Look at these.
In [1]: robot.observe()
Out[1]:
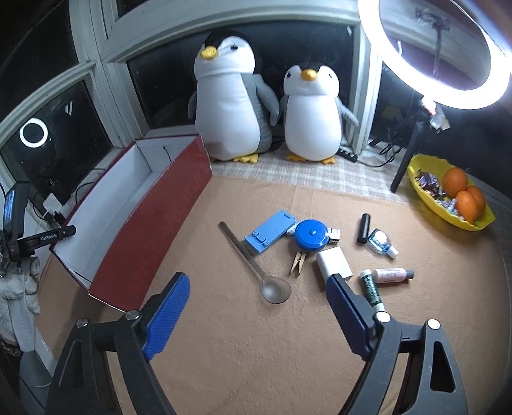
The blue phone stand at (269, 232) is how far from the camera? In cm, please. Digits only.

29.5

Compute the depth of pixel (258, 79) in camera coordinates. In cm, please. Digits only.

32.0

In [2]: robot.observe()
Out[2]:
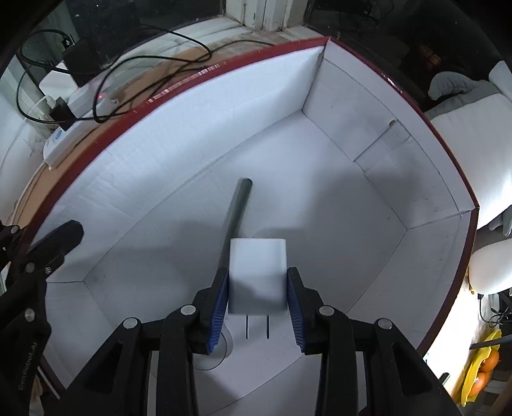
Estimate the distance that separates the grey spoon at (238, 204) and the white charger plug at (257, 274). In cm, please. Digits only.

7.1

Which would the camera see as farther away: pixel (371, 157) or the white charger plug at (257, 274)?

pixel (371, 157)

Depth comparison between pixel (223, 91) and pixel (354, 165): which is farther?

pixel (354, 165)

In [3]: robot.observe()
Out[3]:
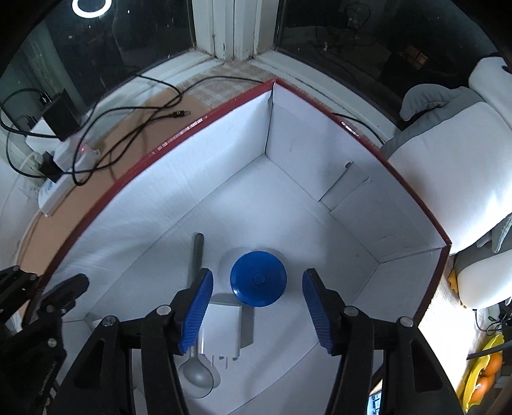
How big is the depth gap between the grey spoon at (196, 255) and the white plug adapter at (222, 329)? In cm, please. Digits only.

3.6

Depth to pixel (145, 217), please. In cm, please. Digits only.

13.5

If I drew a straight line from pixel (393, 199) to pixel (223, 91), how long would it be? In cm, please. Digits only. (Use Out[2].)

18.7

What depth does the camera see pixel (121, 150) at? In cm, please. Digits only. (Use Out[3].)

21.5

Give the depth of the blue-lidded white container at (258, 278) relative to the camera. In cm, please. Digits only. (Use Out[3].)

16.4

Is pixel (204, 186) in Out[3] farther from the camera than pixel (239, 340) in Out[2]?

Yes.

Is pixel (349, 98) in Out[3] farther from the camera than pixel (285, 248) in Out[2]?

Yes.

